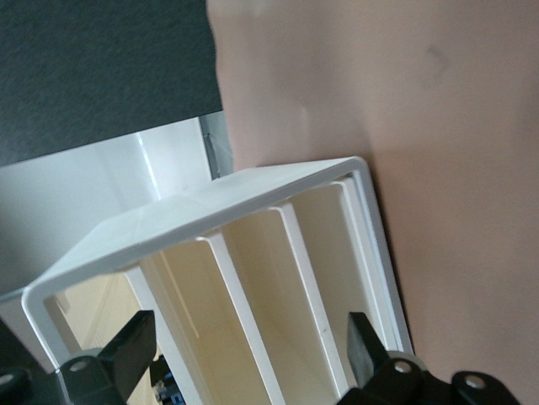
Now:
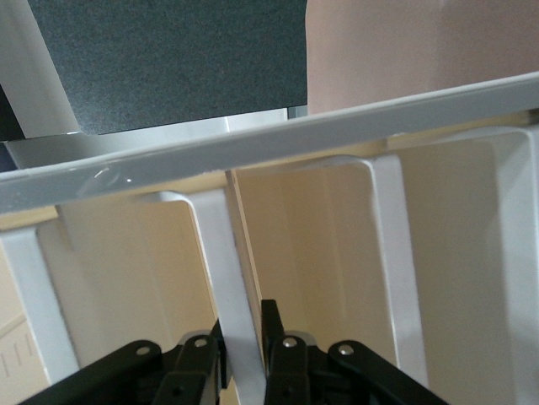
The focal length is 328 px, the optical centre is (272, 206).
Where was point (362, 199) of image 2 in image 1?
[279, 223]
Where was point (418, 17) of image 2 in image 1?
[294, 103]
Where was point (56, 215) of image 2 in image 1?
[142, 258]
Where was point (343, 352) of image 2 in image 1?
on the gripper
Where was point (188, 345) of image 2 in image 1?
on the gripper
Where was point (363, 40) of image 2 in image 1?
[264, 104]
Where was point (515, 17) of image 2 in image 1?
[335, 121]
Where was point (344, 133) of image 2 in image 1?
[267, 201]
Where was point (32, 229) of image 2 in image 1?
[139, 266]
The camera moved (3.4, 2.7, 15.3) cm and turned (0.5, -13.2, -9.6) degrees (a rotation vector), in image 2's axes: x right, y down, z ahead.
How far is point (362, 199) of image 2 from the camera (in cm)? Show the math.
Match in image 1: (279, 223)
Lens distortion: small
Without the rotation = (279, 223) rotated by (-0.5, 13.2, 9.6) degrees = (353, 234)
Shift in y = 234 - 199 = 35 px
Pixels from centre = 234 - 206 = 28 px
Depth = (focal length × move down - pixels from centre × move ahead) / shift = (328 × 2.7 - 28 × 15.3) / 35 = (885.6 - 428.4) / 35 = 457.2 / 35 = 13.1 cm
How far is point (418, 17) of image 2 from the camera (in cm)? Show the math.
Match in image 1: (294, 103)
Lens distortion: small
Without the rotation = (294, 103) rotated by (-0.5, 13.2, 9.6) degrees = (390, 113)
Shift in y = 113 - 17 = 96 px
Pixels from centre = 113 - 206 = -93 px
Depth = (focal length × move down - pixels from centre × move ahead) / shift = (328 × 2.7 - (-93) × 15.3) / 96 = (885.6 - (-1422.9)) / 96 = 2308.5 / 96 = 24.0 cm
